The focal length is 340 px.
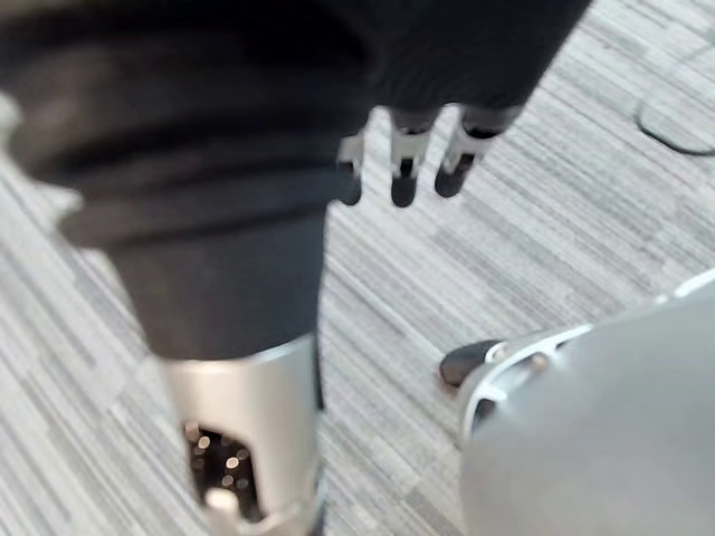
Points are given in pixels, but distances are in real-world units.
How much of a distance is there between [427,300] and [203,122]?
0.50 meters

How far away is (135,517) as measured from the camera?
0.63 metres

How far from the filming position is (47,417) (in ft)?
2.36

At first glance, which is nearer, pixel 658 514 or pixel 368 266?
pixel 658 514

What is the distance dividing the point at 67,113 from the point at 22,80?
0.01m

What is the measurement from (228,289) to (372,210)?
52.0cm

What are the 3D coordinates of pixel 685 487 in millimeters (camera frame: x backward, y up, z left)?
(-136, -87, -142)

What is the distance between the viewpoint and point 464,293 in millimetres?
523

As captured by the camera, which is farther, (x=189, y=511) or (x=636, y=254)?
(x=189, y=511)

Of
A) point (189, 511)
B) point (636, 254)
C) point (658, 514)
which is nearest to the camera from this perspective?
point (658, 514)

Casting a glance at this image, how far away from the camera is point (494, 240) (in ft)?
1.71

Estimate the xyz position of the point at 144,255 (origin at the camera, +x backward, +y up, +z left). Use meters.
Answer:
(-0.072, 0.005, 0.044)

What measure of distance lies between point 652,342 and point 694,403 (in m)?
0.05

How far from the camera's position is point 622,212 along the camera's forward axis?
0.49 metres

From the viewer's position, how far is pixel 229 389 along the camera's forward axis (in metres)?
0.08

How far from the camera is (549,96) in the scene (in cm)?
52.9

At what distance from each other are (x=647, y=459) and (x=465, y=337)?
0.36 meters

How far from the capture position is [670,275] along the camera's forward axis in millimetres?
464

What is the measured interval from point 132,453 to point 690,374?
81.7 centimetres

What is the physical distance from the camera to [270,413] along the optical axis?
78 mm

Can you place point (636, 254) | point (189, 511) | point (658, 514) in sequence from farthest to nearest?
point (189, 511) → point (636, 254) → point (658, 514)

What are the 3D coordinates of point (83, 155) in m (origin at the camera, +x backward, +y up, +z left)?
(-0.065, 0.024, 0.052)
